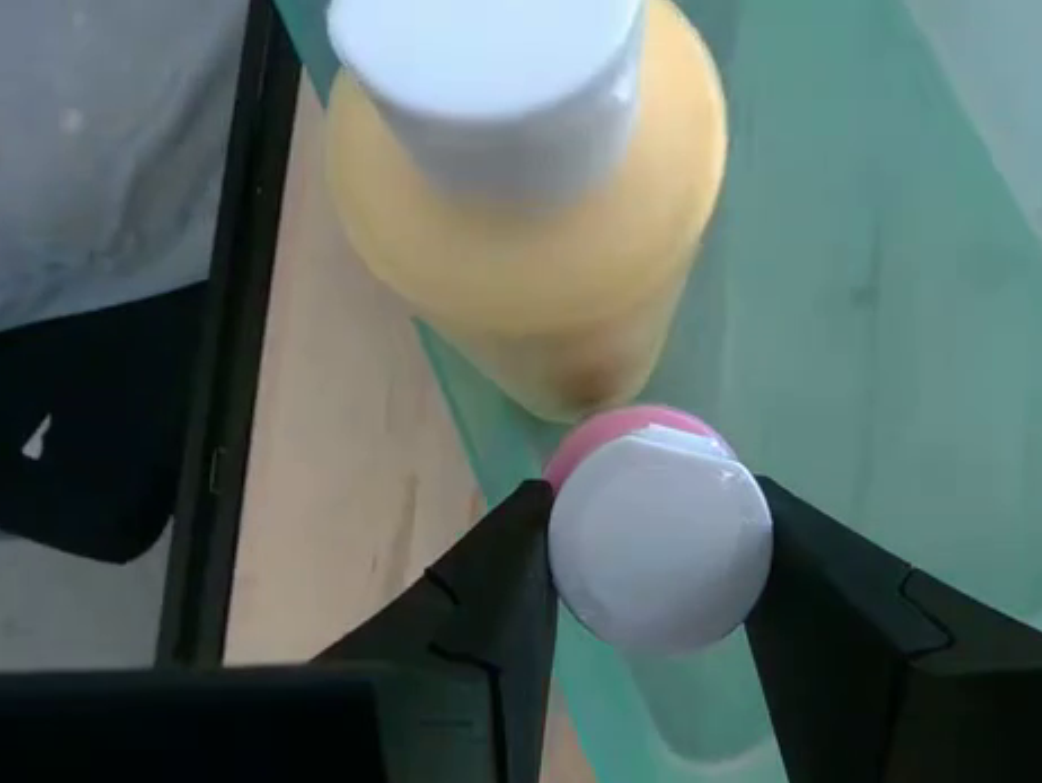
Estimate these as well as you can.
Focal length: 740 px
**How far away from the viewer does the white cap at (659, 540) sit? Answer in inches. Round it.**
3 in

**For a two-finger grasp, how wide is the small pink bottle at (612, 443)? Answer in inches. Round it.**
1 in

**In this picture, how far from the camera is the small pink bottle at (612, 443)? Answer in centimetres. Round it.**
9 cm

